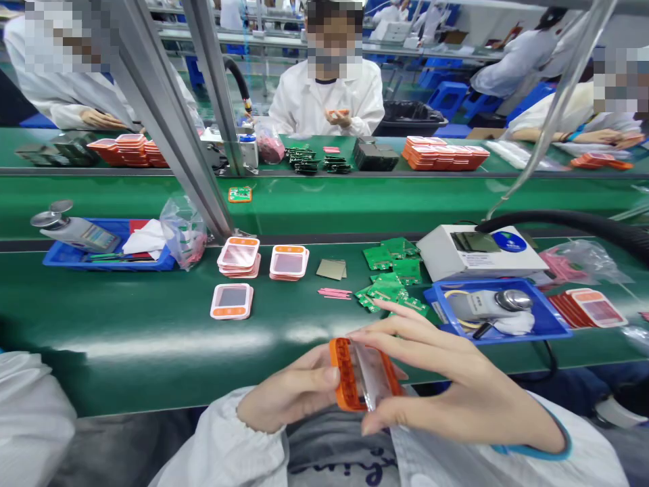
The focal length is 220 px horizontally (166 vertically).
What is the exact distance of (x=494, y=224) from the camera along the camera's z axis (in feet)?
1.40

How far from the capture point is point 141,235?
0.40m

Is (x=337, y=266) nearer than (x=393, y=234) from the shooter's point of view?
Yes

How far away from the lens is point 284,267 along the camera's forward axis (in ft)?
1.26

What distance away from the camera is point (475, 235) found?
446 millimetres

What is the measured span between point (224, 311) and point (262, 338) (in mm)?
92

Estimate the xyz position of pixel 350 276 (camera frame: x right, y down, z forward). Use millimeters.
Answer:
(54, 94, 471)

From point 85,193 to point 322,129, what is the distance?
1001mm

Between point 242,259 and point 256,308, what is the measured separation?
12.9 centimetres

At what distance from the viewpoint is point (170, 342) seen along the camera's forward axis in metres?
0.34

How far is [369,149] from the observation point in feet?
2.40

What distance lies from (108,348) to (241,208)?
66.5 cm

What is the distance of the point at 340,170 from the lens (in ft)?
2.34

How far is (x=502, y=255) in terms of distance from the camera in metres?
0.43

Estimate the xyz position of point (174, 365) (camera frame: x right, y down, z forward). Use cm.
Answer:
(-23.6, 25.4, 31.8)

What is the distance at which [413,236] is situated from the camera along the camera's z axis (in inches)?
22.43

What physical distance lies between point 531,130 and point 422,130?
47.6cm

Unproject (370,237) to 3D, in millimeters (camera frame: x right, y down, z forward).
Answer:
(114, -21, 556)

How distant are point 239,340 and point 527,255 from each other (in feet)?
1.86
